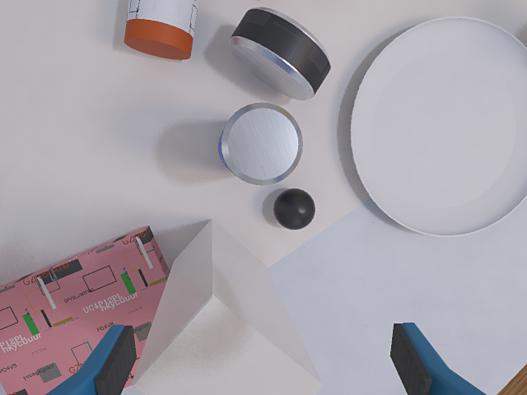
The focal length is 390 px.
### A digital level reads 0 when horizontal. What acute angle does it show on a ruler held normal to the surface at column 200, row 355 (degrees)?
90°

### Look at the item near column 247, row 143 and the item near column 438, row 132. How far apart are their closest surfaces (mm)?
73 mm

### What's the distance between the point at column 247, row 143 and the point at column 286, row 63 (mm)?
86 mm

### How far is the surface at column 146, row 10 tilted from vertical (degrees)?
72°

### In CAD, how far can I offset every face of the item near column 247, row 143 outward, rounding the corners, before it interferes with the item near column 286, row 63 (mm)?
34 mm

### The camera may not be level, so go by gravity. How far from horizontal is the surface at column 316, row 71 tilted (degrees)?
46°

